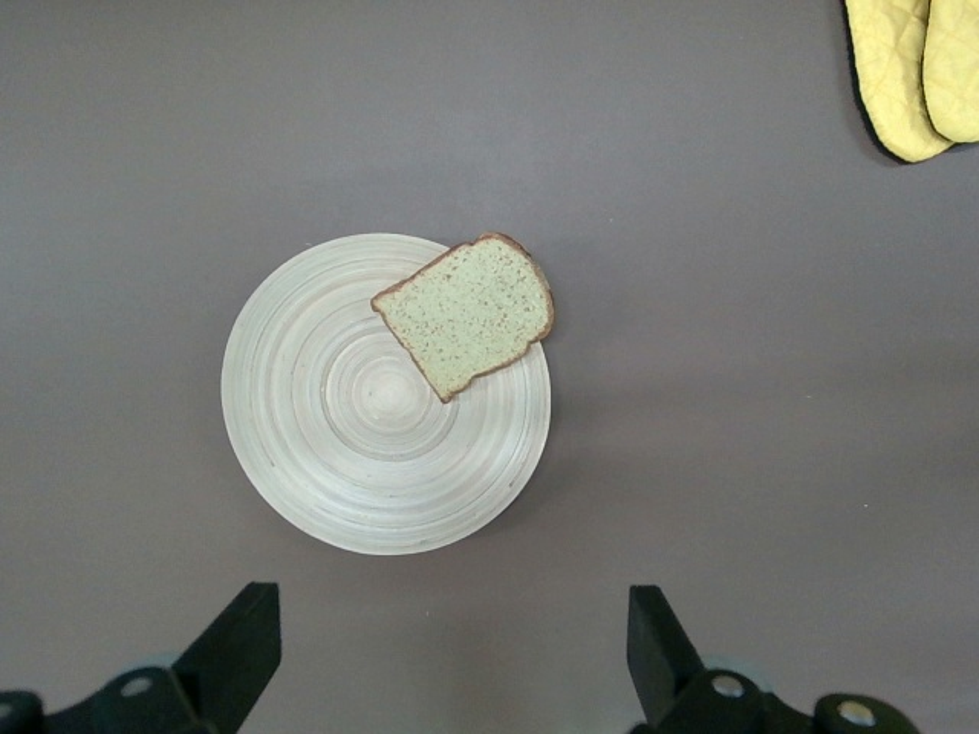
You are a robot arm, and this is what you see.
Check whether the plate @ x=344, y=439 lies right of the TCP.
1: Yes
2: No
2
how far forward along the approach axis is the plate relative to the finger tips
1: 213 mm
2: 408 mm
3: 782 mm
2
Distance, please: fingertips to the bread @ x=474, y=309.
1: 363 mm
2: 127 mm
3: 215 mm
1
